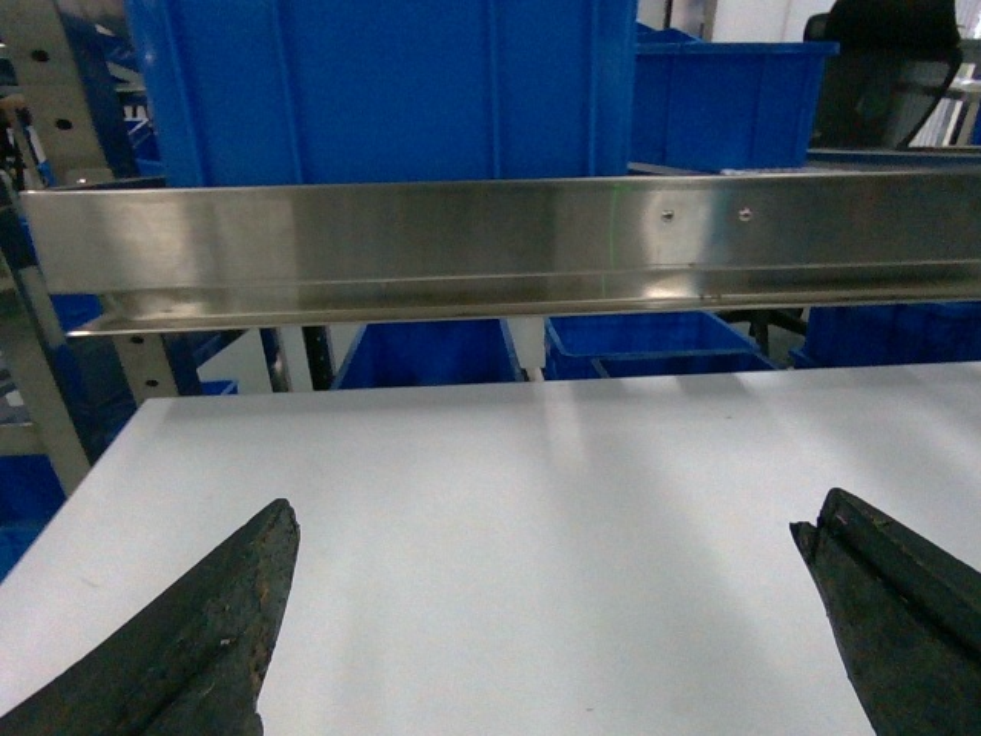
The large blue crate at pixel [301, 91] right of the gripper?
No.
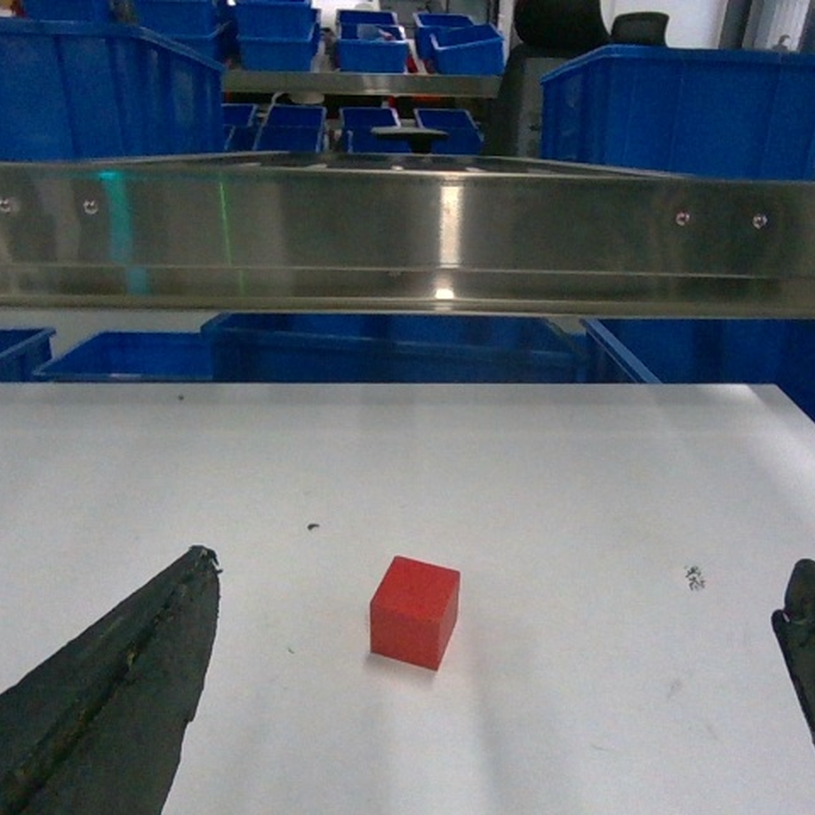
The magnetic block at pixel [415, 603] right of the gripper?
No.
